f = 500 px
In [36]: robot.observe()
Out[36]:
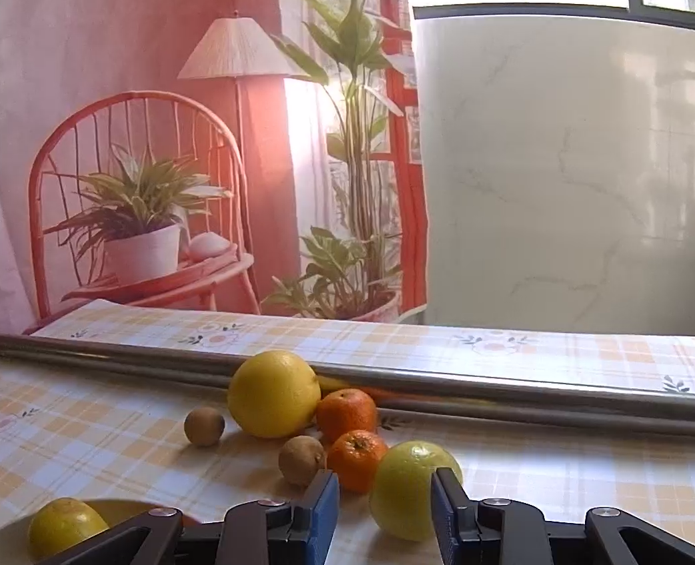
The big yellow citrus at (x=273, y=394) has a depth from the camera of 29.7 centimeters.
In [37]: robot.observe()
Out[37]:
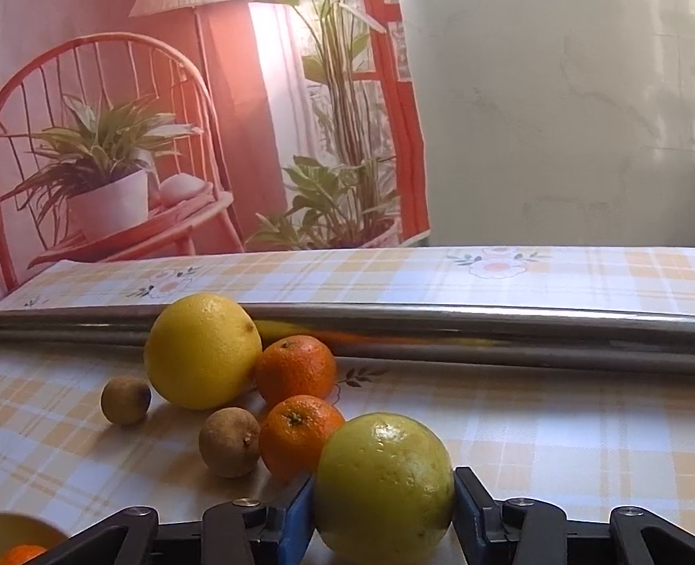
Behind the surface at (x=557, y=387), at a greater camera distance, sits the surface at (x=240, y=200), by 70.4 centimeters.
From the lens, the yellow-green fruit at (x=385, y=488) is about 11.1 centimeters away.
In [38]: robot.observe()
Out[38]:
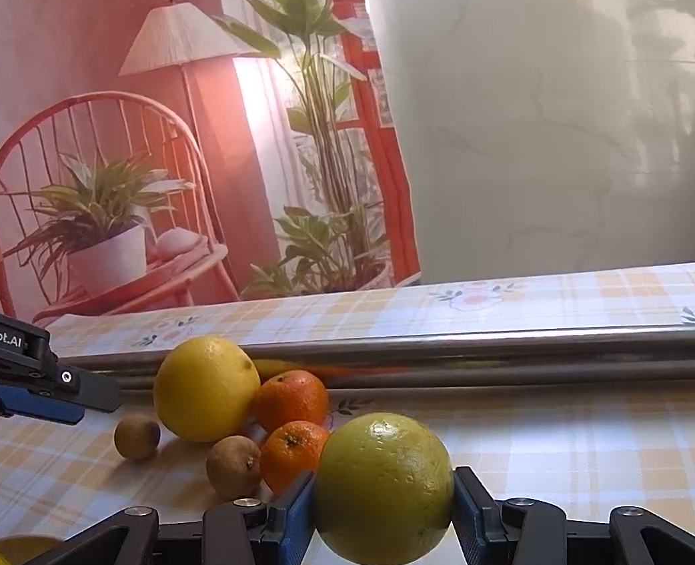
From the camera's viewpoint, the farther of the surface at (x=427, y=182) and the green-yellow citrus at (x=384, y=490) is the surface at (x=427, y=182).
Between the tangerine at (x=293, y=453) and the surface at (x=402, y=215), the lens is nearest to the tangerine at (x=293, y=453).
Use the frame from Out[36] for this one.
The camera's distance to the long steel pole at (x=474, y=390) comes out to 30.2 centimeters.
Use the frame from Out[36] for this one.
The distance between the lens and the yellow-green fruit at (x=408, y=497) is 20.7 centimeters.
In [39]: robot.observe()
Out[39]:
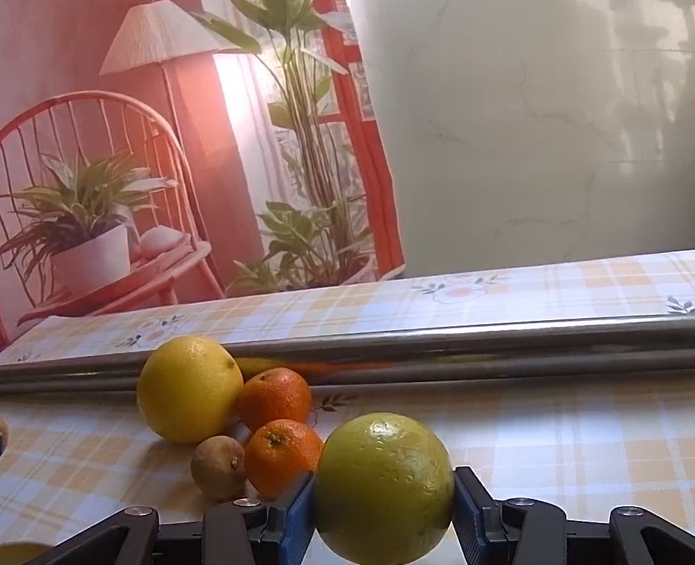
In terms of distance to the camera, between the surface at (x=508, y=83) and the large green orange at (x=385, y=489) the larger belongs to the surface at (x=508, y=83).
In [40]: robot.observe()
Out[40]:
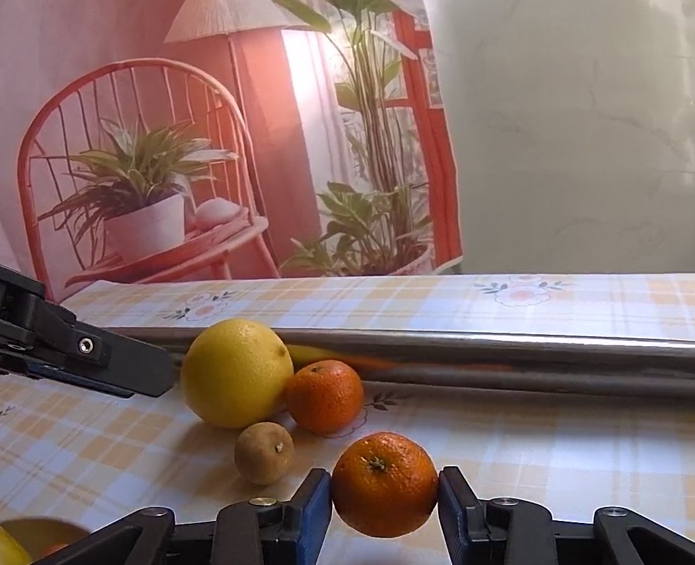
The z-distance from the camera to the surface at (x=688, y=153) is 102.0 centimeters.
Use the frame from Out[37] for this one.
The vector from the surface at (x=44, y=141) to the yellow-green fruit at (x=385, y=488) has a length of 77.3 centimeters.
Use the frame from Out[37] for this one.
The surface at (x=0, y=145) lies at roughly 60.2 centimeters from the camera.
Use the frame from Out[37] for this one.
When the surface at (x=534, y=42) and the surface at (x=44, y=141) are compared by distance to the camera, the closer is the surface at (x=44, y=141).
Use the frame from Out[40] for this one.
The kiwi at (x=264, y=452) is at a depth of 20.1 centimeters.
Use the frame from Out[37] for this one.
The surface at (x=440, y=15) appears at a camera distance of 112.1 centimeters.
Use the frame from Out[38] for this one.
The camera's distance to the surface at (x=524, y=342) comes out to 22.8 centimeters.
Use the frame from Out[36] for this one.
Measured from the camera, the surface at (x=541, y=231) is 130.6 centimeters away.
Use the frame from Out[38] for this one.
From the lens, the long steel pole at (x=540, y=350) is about 22.4 centimeters away.
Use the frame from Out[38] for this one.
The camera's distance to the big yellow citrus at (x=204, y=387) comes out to 24.0 centimeters.
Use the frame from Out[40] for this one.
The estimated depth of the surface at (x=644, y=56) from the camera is 98.4 centimeters.
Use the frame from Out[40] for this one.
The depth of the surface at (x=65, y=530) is 16.4 centimeters.
